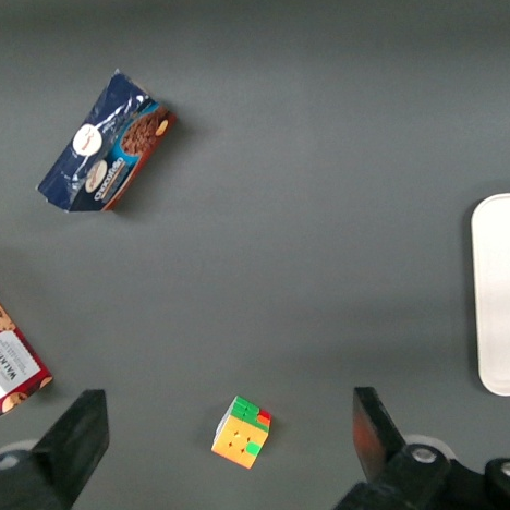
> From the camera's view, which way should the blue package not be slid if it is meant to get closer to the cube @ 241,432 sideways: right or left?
Left
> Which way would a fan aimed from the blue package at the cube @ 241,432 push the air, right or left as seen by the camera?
Right
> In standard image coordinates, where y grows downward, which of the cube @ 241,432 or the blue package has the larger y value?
The cube
